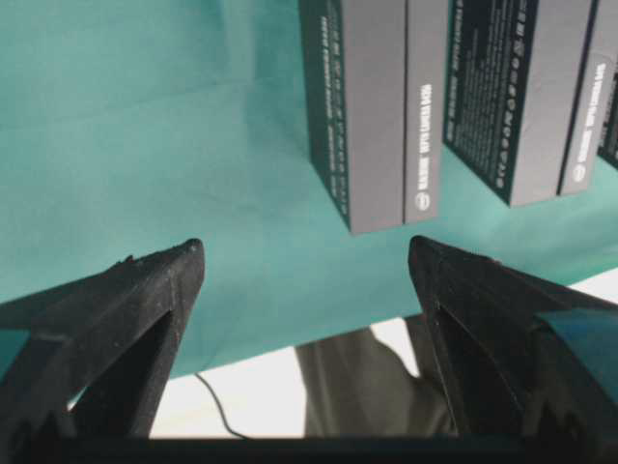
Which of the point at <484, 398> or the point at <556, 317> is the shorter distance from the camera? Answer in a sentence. The point at <556, 317> is closest.
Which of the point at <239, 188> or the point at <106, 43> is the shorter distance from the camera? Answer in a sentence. The point at <106, 43> is closest.
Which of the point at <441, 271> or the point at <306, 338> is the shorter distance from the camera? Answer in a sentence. The point at <441, 271> is closest.
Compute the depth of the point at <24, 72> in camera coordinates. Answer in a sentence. It's roughly 0.333m from the lens.
